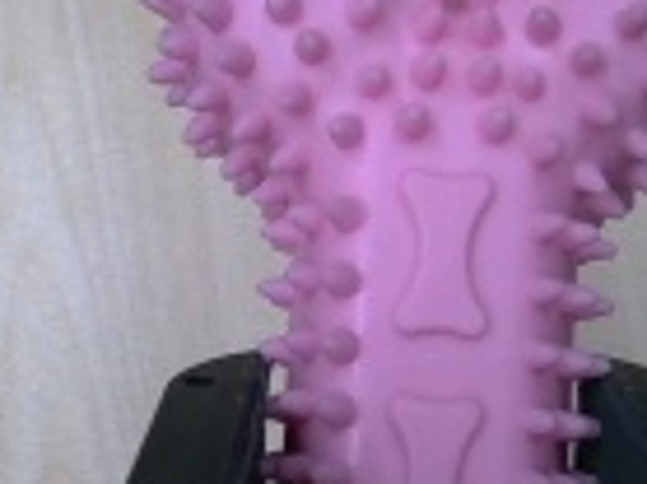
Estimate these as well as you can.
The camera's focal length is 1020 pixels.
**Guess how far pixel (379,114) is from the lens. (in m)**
Roughly 0.083 m

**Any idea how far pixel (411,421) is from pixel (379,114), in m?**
Roughly 0.025 m

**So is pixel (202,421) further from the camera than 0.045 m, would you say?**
Yes

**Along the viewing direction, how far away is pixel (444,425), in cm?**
Roughly 7.7 cm

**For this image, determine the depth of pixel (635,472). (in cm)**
Roughly 7.9 cm

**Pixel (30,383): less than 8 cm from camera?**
No

